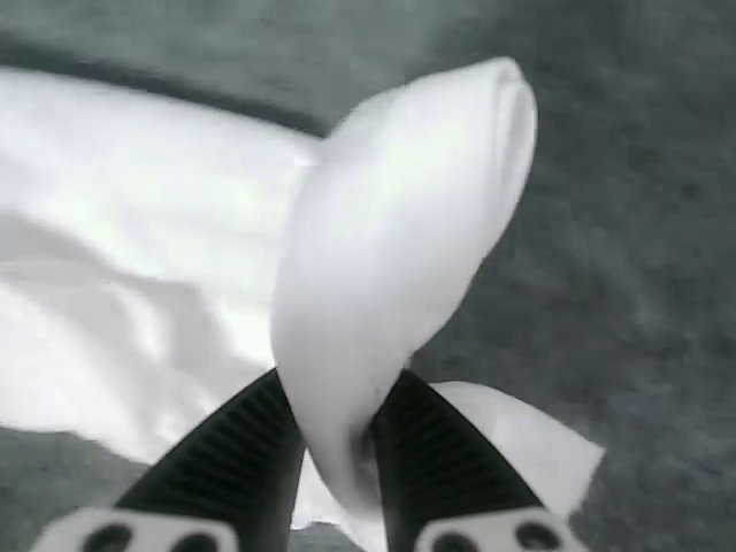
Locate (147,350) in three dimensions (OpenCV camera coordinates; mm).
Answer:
(-78, 25, 176)

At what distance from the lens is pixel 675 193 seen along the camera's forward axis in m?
0.161

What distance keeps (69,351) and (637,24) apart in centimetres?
20.3

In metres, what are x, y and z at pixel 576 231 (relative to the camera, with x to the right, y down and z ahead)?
(0.063, -0.014, 0.165)

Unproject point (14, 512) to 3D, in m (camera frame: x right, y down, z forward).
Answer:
(-0.151, 0.098, 0.213)

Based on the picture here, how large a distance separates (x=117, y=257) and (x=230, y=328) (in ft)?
0.137

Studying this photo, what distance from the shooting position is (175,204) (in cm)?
16.1

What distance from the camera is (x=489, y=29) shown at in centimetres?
14.5

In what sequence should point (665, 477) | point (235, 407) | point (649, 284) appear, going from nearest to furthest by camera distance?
point (235, 407), point (649, 284), point (665, 477)

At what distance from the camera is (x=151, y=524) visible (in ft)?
0.240

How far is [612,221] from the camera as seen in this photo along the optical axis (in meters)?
0.164

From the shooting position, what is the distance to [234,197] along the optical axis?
15.9 centimetres

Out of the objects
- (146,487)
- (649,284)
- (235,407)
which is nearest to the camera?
(146,487)

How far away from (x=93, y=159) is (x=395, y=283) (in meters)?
0.100

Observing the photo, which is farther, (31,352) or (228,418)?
(31,352)

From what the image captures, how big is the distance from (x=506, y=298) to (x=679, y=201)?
2.36 inches

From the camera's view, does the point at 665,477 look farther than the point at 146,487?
Yes

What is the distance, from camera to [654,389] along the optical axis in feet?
0.610

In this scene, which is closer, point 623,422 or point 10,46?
point 10,46

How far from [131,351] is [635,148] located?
0.570 ft

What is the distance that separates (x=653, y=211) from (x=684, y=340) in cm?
4.9

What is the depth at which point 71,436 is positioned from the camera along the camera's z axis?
0.199 metres

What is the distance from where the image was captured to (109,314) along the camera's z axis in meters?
0.172
